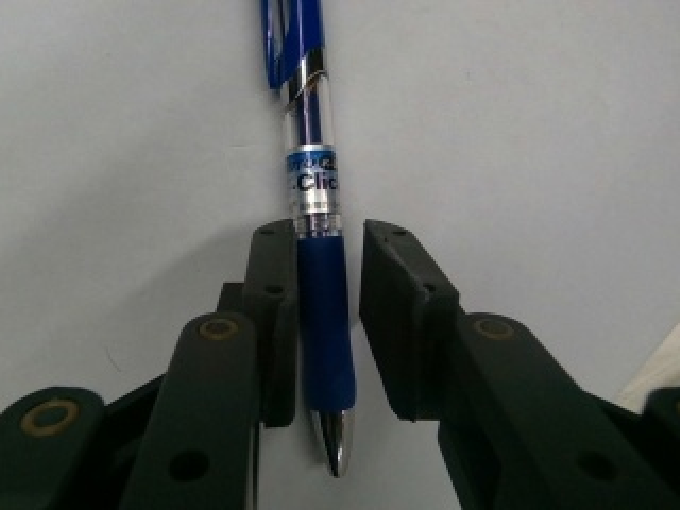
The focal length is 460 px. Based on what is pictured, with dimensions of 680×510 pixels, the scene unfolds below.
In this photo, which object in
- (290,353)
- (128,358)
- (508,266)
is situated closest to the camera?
(290,353)

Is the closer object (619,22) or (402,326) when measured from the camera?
(402,326)

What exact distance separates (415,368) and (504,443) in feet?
0.08

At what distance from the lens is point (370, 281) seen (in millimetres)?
95

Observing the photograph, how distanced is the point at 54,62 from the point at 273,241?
66 millimetres

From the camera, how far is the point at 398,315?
83 millimetres

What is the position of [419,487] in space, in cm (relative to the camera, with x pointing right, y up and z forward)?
(2.0, -6.0, 12.1)

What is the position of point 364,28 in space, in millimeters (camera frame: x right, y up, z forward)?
(6, 59, 120)

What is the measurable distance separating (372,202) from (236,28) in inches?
2.15

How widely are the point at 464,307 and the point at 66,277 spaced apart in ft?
0.32

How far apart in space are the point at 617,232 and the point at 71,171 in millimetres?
147

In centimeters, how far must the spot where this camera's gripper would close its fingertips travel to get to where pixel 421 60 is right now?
5.9

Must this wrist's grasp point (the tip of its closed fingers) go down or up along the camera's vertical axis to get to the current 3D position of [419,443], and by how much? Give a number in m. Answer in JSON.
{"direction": "down", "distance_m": 0.046}

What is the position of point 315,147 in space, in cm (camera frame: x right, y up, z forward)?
(-0.5, 2.2, 9.4)

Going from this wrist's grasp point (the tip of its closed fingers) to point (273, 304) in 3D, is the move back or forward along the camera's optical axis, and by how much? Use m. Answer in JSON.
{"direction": "back", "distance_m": 0.039}

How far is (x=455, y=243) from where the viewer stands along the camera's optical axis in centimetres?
12.6

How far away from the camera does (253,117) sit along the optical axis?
0.11 meters

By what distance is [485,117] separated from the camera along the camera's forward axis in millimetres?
129

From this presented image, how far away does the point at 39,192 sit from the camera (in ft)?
0.32

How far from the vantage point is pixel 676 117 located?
0.15m

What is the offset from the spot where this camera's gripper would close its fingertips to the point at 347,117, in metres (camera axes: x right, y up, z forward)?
(0.002, 0.037, 0.006)

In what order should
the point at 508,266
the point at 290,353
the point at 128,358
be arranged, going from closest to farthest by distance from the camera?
1. the point at 290,353
2. the point at 128,358
3. the point at 508,266

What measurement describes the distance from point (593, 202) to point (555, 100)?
0.102 ft

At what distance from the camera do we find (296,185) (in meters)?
0.10

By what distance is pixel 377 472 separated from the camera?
118 millimetres

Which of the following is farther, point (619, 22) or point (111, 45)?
point (619, 22)
